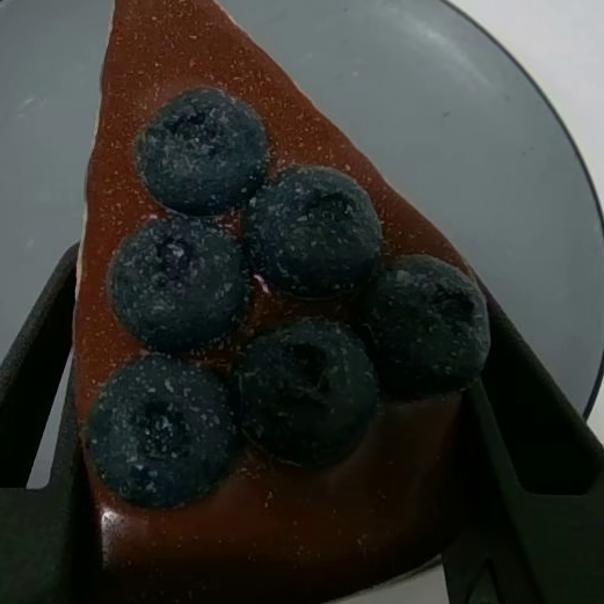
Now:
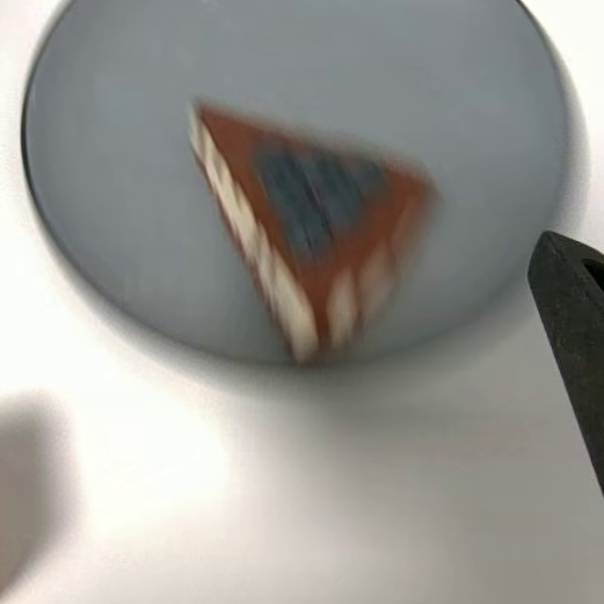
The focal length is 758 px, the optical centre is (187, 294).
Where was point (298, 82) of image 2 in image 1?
hidden
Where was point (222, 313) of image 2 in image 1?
hidden
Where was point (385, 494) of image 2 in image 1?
out of view
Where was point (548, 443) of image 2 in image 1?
out of view
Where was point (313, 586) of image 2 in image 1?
out of view
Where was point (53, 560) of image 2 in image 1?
out of view
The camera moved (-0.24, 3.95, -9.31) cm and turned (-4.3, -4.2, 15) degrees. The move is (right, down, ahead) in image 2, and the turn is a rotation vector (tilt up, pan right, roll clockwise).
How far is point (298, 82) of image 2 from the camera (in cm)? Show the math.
In image 1: hidden, so can't triangulate
Depth by eye ≈ 35.1 cm
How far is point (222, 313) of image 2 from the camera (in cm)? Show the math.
In image 1: hidden, so can't triangulate
Depth by eye ≈ 31.0 cm
